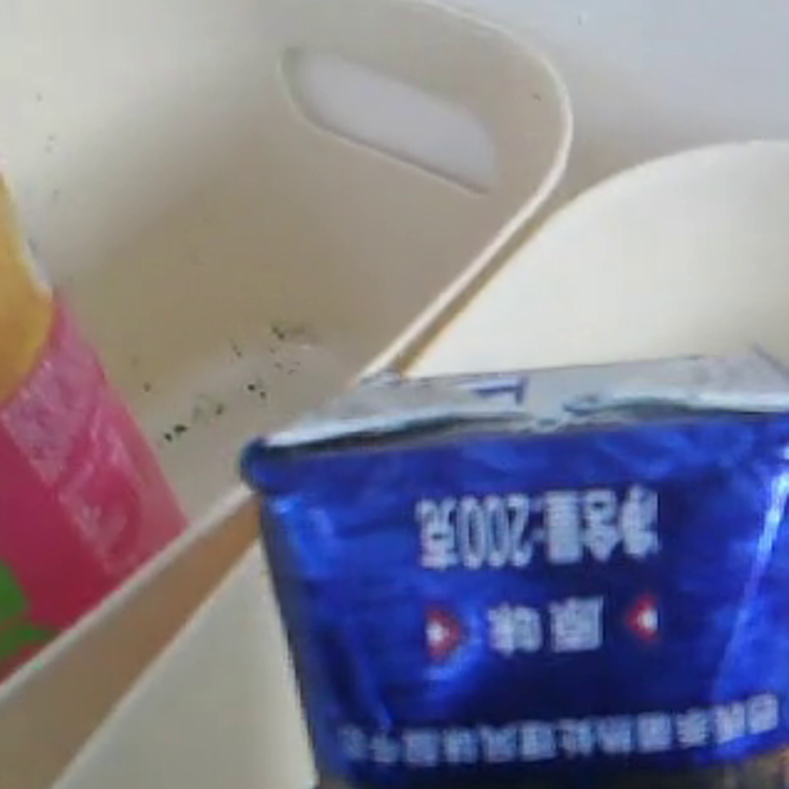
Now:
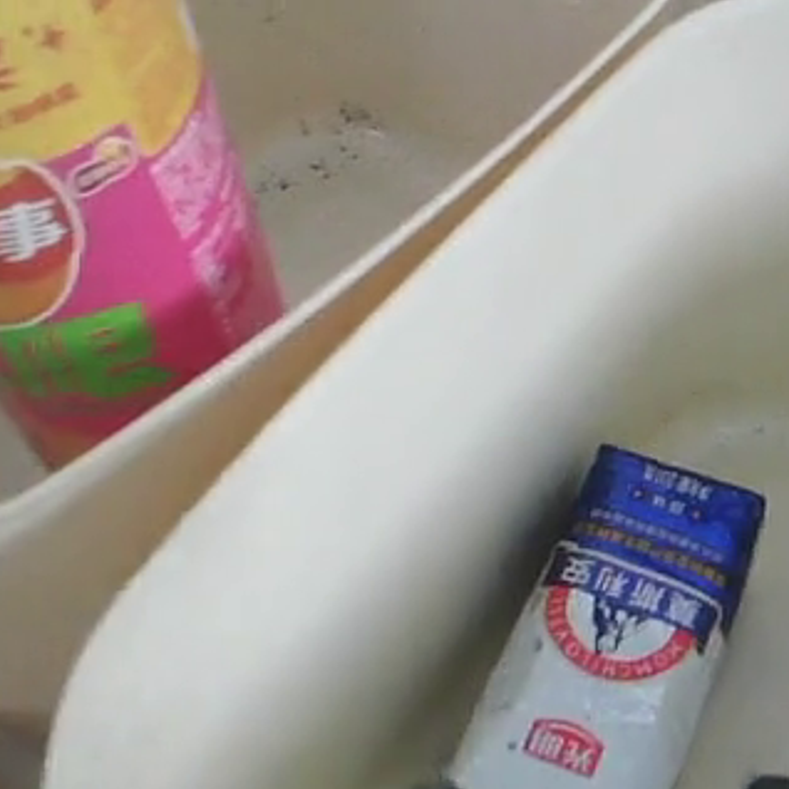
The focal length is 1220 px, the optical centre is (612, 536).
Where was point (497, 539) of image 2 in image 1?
hidden
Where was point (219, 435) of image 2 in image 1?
[85, 698]
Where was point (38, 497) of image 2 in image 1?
out of view
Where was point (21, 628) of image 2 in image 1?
out of view
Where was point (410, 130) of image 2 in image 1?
[343, 339]
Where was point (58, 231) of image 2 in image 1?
out of view
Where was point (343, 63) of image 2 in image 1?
[267, 283]
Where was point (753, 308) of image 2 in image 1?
hidden
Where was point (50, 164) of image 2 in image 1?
out of view
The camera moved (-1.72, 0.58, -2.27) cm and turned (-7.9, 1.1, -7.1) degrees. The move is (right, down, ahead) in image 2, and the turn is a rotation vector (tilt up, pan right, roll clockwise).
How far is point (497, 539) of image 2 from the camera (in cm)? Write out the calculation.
In image 1: hidden, so can't triangulate
Depth by eye: about 28.5 cm
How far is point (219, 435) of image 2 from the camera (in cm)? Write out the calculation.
In image 1: (85, 698)
Lens distortion: small
Corrected for the turn = (85, 698) rotated by (7.9, -1.1, 7.1) degrees = (54, 462)
Disparity in x = 54 - 219 = -165 px
Pixels from centre = 54 - 612 = -558 px
Depth = (focal length * move right - pixels from centre * move ahead) / disparity = (1220 * (-1.72) - (-558) * (-2.27)) / (-165) = (-2098.4 - 1266.66) / (-165) = -3365.06 / (-165) = 20.4 cm
